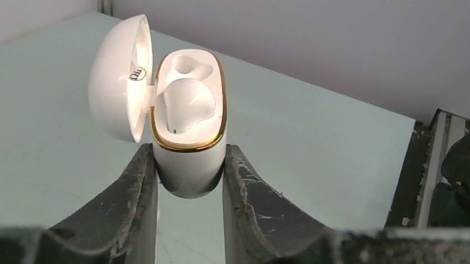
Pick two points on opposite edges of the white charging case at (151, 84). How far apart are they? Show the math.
Physical span ≈ 5.0 cm
Edges: (104, 38), (224, 154)
Span in the image = √((224 - 104)² + (154 - 38)²) = 167 px
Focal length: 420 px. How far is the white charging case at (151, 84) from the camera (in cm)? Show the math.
Distance from the camera = focal length · physical span / span in the image = 420 · 5.0 / 167 = 12.6 cm
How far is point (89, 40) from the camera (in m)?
0.819
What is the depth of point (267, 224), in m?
0.079
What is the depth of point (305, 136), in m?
0.616
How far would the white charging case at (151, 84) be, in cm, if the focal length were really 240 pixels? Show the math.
Distance from the camera = focal length · physical span / span in the image = 240 · 5.0 / 167 = 7.2 cm
